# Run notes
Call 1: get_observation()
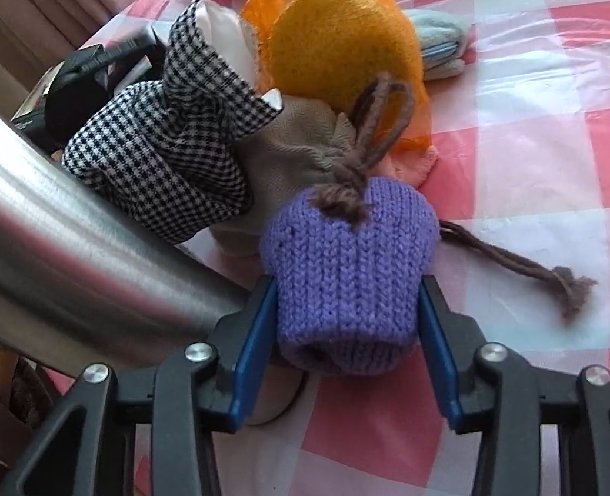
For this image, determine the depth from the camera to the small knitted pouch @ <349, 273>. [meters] ~0.11 m
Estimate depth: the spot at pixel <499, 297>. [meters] ~0.12 m
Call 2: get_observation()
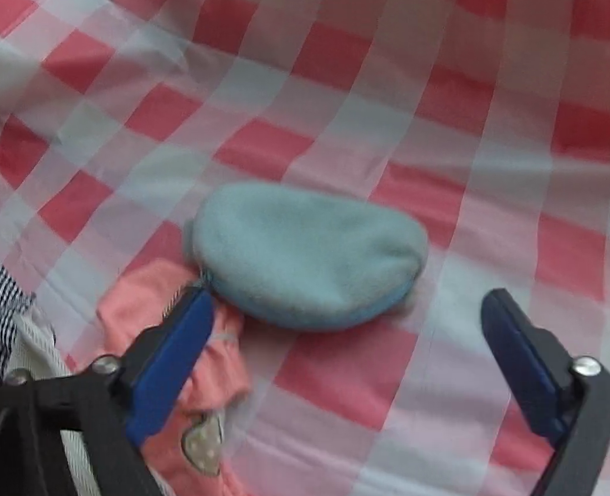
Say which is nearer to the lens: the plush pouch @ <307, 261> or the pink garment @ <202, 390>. The pink garment
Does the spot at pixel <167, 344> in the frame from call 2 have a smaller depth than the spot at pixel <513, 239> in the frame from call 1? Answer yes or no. Yes
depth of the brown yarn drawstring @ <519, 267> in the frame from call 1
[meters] ~0.12 m
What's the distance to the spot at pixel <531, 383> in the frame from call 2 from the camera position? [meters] ~0.07 m
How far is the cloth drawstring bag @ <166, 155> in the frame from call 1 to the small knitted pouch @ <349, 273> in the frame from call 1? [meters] ~0.08 m
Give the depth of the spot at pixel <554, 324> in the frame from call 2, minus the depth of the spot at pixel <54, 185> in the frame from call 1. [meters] 0.08 m
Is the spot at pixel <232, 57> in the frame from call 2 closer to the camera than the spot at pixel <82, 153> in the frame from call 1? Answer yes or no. No
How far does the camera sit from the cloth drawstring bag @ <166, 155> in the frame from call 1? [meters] ~0.12 m
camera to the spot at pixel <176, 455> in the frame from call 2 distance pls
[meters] ~0.13 m
